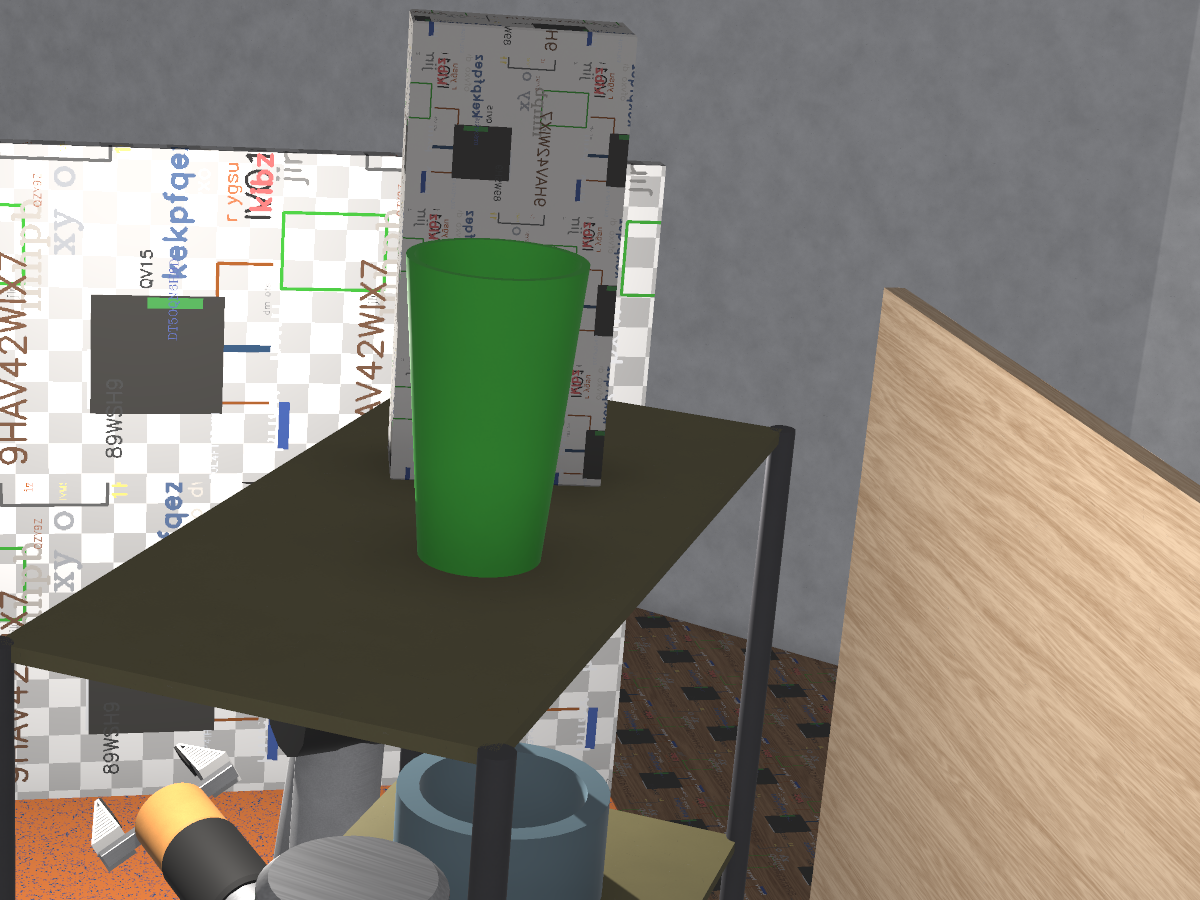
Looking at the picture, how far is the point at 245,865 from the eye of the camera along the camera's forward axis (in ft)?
4.92

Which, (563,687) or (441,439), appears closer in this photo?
(563,687)

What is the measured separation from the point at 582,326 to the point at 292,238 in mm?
980

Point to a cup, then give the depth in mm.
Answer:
[489, 395], 744 mm

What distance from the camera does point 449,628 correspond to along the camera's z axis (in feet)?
2.38

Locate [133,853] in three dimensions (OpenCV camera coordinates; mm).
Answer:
(-347, 300, 1597)

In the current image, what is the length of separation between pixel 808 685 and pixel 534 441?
136.33 inches

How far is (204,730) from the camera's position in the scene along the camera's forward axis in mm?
1915

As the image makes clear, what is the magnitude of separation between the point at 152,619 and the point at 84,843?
1.19m

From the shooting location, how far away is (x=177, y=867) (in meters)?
1.52

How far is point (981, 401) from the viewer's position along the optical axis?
175.3 cm

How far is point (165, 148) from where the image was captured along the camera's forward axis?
5.734 ft

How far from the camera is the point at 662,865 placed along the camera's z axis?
1007mm

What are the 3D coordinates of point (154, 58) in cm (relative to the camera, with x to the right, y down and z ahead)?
(-99.6, -87.5, 479.6)

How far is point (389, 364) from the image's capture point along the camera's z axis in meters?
1.85

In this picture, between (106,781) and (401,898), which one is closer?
(401,898)

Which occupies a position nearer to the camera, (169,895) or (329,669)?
(329,669)

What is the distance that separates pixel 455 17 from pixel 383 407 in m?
0.20
